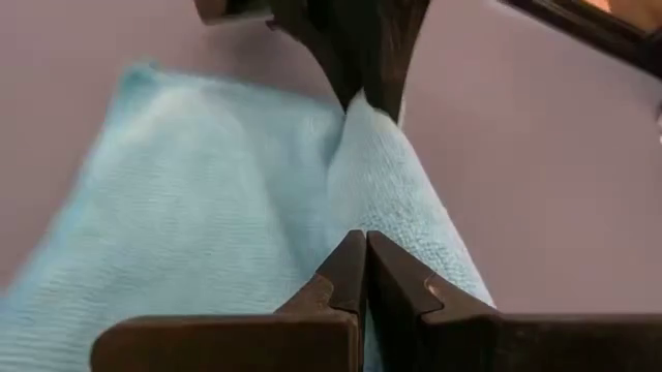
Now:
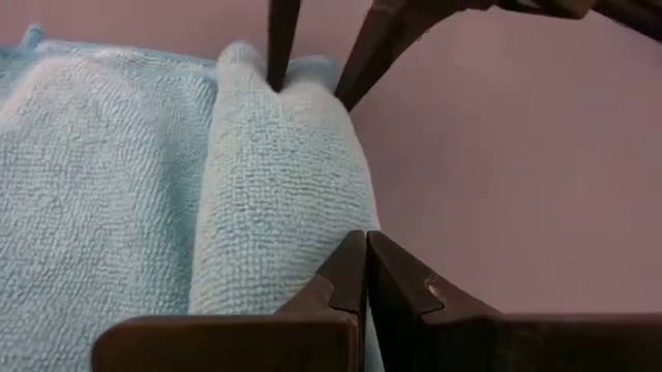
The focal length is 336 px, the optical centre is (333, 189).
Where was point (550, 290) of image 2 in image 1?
[562, 291]
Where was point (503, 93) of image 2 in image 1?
[507, 109]
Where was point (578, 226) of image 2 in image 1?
[581, 231]
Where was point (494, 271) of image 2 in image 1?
[513, 276]
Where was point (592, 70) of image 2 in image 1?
[583, 83]
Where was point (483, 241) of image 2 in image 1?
[501, 249]
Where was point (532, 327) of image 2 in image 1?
on the gripper
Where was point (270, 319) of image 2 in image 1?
on the gripper
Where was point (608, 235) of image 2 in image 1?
[607, 238]
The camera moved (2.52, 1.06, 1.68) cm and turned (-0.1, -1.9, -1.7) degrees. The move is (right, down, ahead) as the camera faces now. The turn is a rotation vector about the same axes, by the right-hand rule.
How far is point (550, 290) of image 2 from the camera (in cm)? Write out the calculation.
Match in image 1: (562, 291)
Lens distortion: small
Corrected for the turn = (562, 291) rotated by (0.1, 1.9, 1.7) degrees = (575, 300)
Disparity in x = 575 - 550 = 25 px
Pixels from centre = 575 - 333 = 242 px
Depth = (focal length * move right - pixels from centre * move ahead) / disparity = (336 * 2.52 - 242 * 1.68) / 25 = (846.72 - 406.56) / 25 = 440.16 / 25 = 17.6 cm
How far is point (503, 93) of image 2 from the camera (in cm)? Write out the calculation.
Match in image 1: (507, 109)
Lens distortion: small
Corrected for the turn = (507, 109) rotated by (0.1, 1.9, 1.7) degrees = (524, 112)
Disparity in x = 524 - 503 = 21 px
Pixels from centre = 524 - 333 = 191 px
Depth = (focal length * move right - pixels from centre * move ahead) / disparity = (336 * 2.52 - 191 * 1.68) / 21 = (846.72 - 320.88) / 21 = 525.84 / 21 = 25.0 cm
